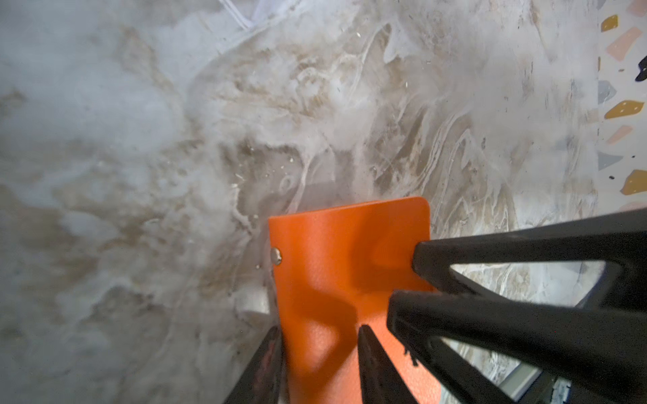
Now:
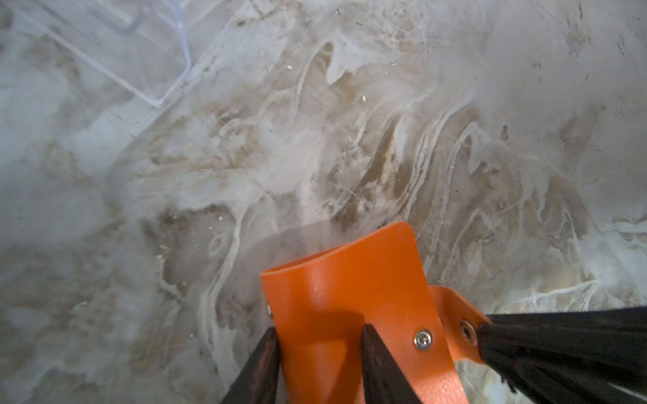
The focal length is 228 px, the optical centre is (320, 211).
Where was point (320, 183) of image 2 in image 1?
[369, 148]
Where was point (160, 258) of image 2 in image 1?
[235, 186]
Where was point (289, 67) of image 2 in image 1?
[358, 34]
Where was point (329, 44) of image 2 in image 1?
[388, 26]
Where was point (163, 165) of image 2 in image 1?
[246, 93]
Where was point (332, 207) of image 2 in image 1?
[375, 172]
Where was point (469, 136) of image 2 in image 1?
[464, 139]
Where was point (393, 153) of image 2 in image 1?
[420, 138]
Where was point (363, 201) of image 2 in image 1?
[396, 172]
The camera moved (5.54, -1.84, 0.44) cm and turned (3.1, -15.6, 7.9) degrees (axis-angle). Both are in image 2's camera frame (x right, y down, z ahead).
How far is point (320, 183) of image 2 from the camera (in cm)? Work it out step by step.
Same point in image 1: (369, 148)
Lens distortion: small
Corrected for the turn = (369, 148) rotated by (-3.1, 15.6, -7.9) degrees = (429, 145)
Disparity in x = 429 − 320 = 109 px
Pixels from centre = 429 − 320 = 109 px
Depth = (focal length × move right − pixels from centre × move ahead) ÷ disparity = (228 × 5.54 − 109 × 0.44) ÷ 109 = (1263.12 − 47.96) ÷ 109 = 1215.16 ÷ 109 = 11.1 cm
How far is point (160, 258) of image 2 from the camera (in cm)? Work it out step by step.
Same point in image 1: (235, 186)
Lens distortion: small
Corrected for the turn = (235, 186) rotated by (-3.1, 15.6, -7.9) degrees = (299, 207)
Disparity in x = 299 − 160 = 139 px
Pixels from centre = 299 − 320 = -21 px
Depth = (focal length × move right − pixels from centre × move ahead) ÷ disparity = (228 × 5.54 − (-21) × 0.44) ÷ 139 = (1263.12 − (-9.24)) ÷ 139 = 1272.36 ÷ 139 = 9.2 cm
